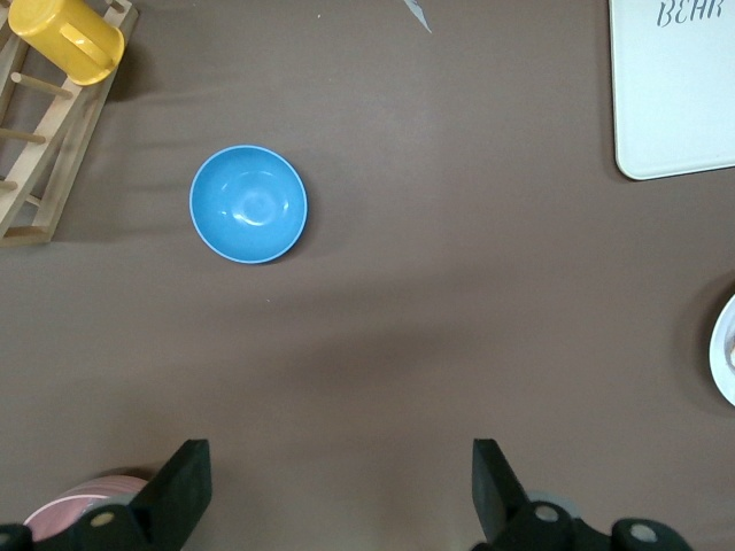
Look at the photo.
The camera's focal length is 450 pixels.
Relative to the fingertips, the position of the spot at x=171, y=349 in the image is higher.
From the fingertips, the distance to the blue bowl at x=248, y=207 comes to 44.0 centimetres.
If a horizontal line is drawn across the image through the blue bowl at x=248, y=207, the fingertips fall below it.
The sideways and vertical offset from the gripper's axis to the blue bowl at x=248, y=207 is 14.2 centimetres left and 11.9 centimetres up.
